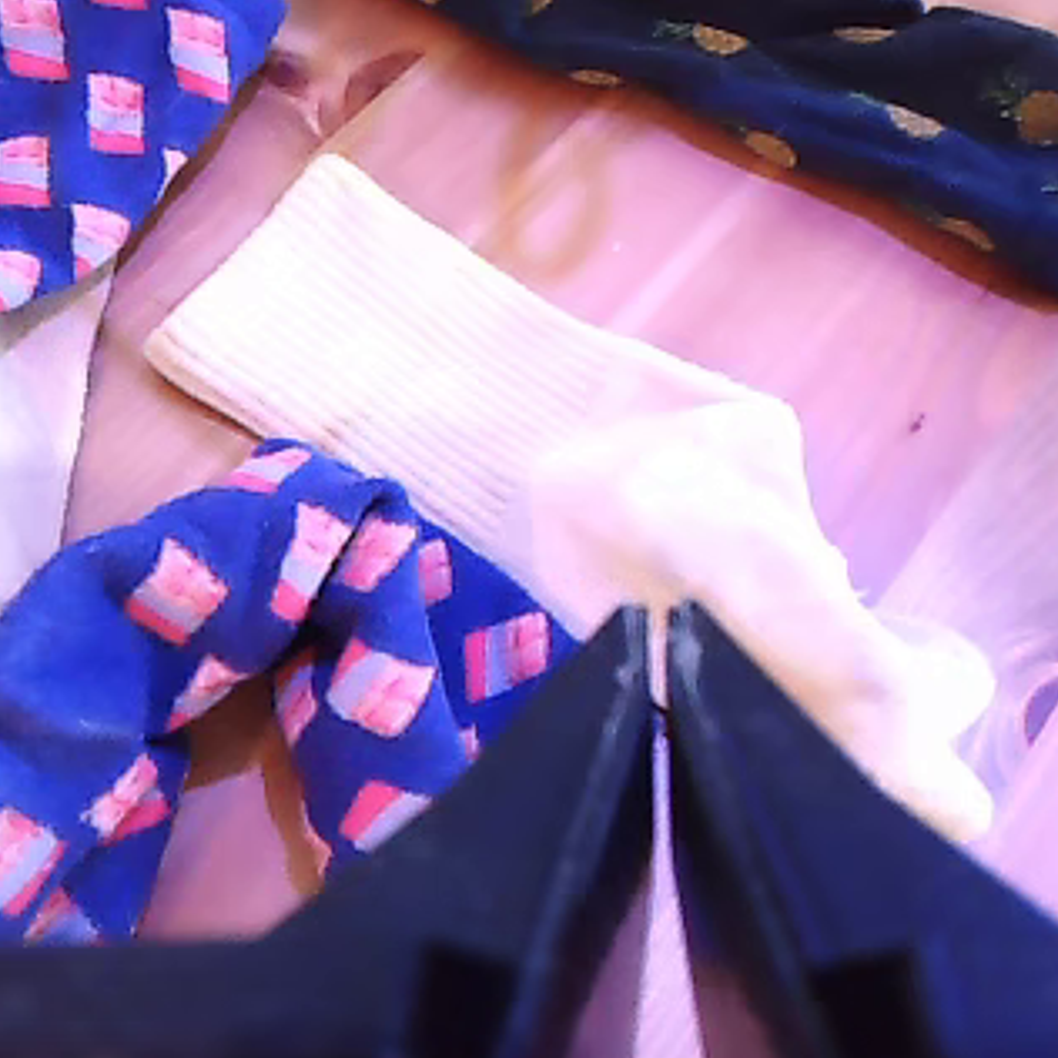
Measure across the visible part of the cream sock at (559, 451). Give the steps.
Real span ≈ 20.7 cm
Edge pixels: (225, 265), (991, 692)
Span in the image = √((991 − 225)² + (692 − 265)²) = 877 px
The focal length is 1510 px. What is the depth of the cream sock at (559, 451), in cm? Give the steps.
Depth = focal length × real span ÷ span in the image = 1510 × 20.7 ÷ 877 = 35.6 cm
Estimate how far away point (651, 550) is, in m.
0.33
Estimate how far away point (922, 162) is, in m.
0.40
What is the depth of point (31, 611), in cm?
25.8
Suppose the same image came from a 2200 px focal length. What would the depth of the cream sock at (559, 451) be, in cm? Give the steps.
Depth = focal length × real span ÷ span in the image = 2200 × 20.7 ÷ 877 = 51.9 cm
